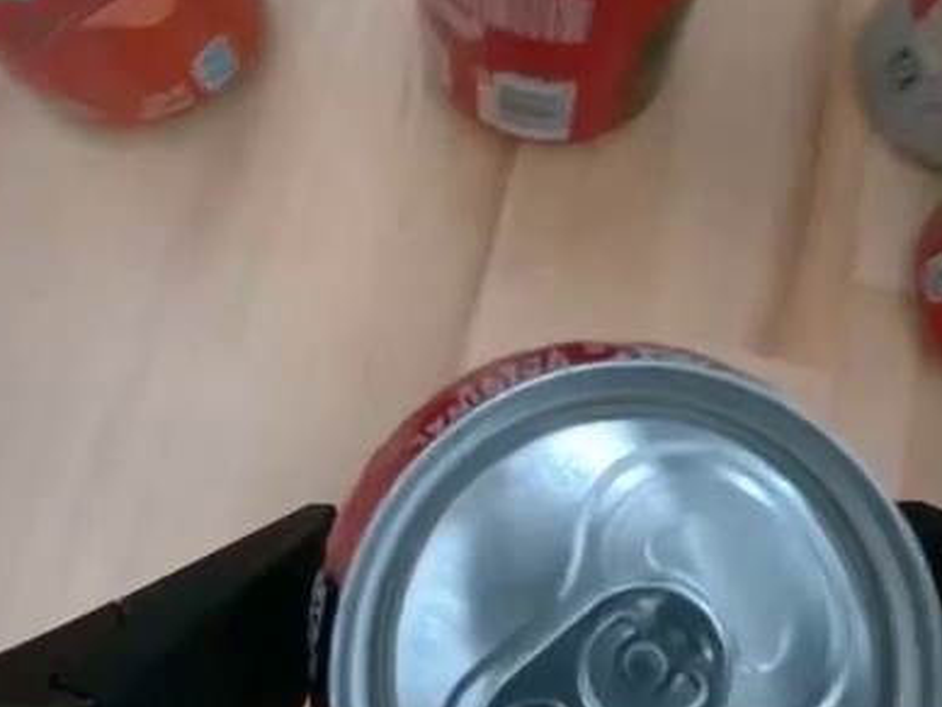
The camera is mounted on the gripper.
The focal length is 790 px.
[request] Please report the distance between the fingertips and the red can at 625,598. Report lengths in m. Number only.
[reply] 0.03
